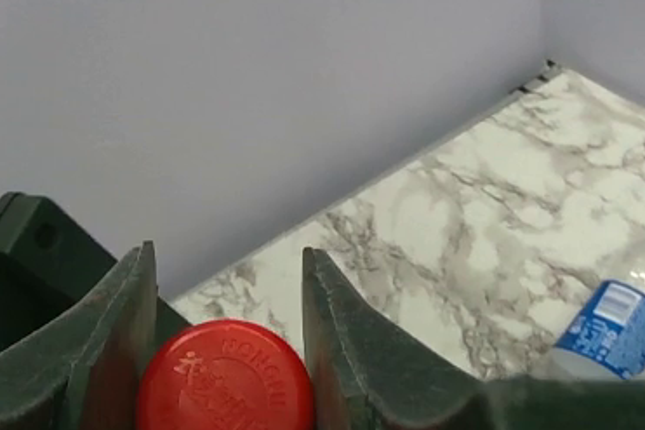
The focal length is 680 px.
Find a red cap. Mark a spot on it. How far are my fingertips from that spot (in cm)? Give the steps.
Where the fingertips would meet: pixel (235, 265), depth ≈ 14.9 cm
Red cap: pixel (225, 396), depth ≈ 11.2 cm
Forward = object depth − fingertip depth = 11.2 − 14.9 = -3.7 cm
Right of the fingertips ≈ 0.0 cm
Down from the fingertips ≈ 1.7 cm
Distance = √(forward² + right² + down²) = √((-3.7)² + 0.0² + 1.7²) = 4.1 cm
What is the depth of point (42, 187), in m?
0.677
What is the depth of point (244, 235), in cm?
82.6
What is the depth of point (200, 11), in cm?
65.1
